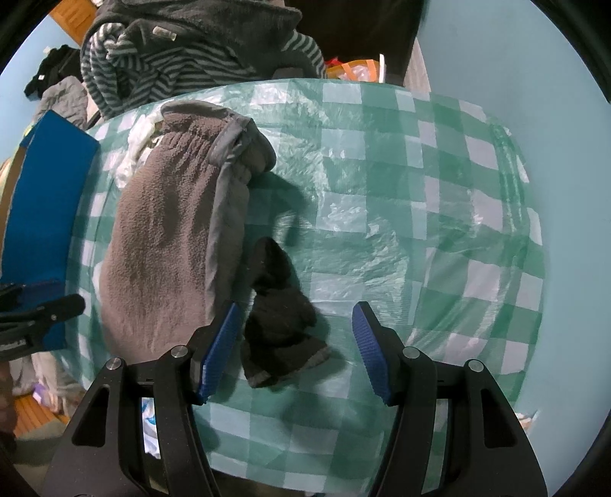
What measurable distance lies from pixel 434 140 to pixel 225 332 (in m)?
0.210

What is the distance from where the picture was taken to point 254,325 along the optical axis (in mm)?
132

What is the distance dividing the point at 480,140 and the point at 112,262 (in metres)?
0.316

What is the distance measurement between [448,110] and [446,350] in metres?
0.215

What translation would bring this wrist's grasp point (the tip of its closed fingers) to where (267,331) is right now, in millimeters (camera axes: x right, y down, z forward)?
(-18, 12, 0)

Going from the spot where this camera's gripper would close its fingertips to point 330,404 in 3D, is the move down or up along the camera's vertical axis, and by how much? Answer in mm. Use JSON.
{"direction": "down", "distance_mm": 77}

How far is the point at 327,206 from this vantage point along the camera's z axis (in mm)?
168

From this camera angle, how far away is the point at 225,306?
10.6 cm

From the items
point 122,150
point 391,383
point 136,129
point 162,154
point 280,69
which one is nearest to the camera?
point 391,383

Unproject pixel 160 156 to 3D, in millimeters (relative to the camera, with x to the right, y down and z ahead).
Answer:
(-80, -54, 116)

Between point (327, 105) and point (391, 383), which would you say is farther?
point (327, 105)

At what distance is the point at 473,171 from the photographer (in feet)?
0.504

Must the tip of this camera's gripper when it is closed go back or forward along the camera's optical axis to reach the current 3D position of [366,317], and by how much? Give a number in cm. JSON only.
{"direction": "back", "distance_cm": 2.9}

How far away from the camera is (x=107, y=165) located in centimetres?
21.8

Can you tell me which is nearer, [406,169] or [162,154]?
[162,154]

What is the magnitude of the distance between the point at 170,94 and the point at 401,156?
1.596 ft

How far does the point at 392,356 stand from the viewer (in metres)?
0.073

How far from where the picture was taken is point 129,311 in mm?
125

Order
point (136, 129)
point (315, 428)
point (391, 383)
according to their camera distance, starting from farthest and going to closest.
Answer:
point (136, 129) > point (315, 428) > point (391, 383)

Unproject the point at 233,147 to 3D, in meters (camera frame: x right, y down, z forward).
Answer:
(-0.036, -0.058, 0.125)

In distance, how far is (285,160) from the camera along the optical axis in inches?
7.06

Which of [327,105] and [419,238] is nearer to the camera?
[419,238]

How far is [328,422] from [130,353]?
0.506 feet

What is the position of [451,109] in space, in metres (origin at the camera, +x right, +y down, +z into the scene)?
(0.153, -0.136, 0.165)

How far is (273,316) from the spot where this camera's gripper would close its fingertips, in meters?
0.014

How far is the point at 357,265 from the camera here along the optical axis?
0.157 meters

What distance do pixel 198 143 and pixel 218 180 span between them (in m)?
0.026
